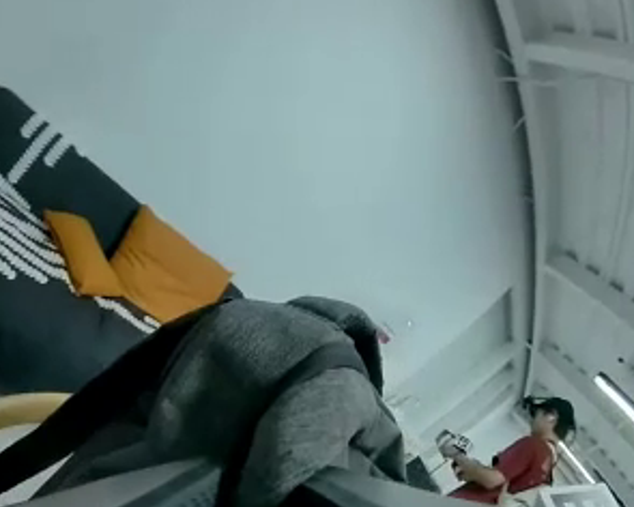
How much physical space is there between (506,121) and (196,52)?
8.183ft

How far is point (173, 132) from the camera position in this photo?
151.5 cm

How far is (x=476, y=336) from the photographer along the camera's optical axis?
164.14 inches

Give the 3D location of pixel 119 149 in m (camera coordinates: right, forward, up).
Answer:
(-0.944, 1.408, 0.546)

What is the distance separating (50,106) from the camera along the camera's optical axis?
1.162m

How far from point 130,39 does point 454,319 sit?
12.260 feet

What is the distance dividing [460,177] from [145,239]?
7.868 ft

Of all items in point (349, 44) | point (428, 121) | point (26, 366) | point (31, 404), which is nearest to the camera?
point (31, 404)

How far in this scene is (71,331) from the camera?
0.927 m

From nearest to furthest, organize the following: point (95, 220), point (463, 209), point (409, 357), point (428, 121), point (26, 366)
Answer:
1. point (26, 366)
2. point (95, 220)
3. point (428, 121)
4. point (463, 209)
5. point (409, 357)

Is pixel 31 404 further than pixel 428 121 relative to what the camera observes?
No

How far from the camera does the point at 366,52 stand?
6.034ft

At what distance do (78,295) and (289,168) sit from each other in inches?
52.04

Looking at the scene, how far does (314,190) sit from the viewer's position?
205.9 centimetres

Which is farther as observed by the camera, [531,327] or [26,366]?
[531,327]

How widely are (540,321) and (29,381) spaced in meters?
5.683

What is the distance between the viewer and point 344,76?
184.3 cm

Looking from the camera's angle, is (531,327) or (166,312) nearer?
(166,312)

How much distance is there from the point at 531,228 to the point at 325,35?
124.28 inches

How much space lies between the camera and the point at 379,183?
7.478ft

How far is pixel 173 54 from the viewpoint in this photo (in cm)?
136.9

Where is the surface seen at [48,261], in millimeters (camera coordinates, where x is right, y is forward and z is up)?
(-1052, 1028, 6)

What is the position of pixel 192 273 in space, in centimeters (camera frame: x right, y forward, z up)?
(-66.4, 165.2, -9.9)
